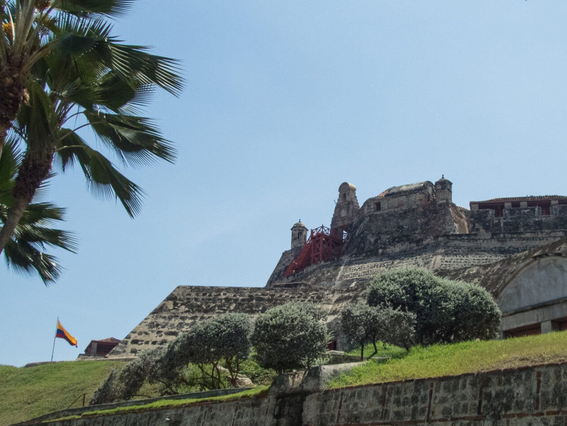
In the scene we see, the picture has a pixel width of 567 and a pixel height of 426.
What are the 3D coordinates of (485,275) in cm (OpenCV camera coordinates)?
(665, 206, 2323)

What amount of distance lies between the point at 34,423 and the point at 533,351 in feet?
45.0

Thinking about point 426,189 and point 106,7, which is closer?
point 106,7

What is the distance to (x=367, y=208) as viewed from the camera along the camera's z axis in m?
43.0

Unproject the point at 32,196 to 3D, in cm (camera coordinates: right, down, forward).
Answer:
(-372, -23, 1124)

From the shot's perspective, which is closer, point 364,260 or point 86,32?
point 86,32

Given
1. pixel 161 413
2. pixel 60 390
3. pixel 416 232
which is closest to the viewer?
pixel 161 413

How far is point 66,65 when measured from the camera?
1124cm

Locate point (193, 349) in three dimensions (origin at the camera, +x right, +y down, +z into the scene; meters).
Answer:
(-2.26, 3.51, 18.63)

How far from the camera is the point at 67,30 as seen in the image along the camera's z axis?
36.1ft

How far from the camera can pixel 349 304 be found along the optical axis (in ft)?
53.0

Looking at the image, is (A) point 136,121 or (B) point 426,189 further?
(B) point 426,189

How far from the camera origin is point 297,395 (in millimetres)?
12144

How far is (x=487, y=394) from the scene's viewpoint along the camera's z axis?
928cm

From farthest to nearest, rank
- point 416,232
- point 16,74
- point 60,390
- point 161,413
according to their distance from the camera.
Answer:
1. point 416,232
2. point 60,390
3. point 161,413
4. point 16,74

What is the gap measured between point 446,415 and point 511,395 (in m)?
1.05

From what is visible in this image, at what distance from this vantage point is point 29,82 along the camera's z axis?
1108cm

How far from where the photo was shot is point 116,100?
38.1ft

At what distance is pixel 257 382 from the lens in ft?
65.3

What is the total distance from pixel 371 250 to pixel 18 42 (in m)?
31.3

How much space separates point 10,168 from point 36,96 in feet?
7.71

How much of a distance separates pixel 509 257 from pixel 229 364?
427 inches

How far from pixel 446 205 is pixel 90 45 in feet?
105
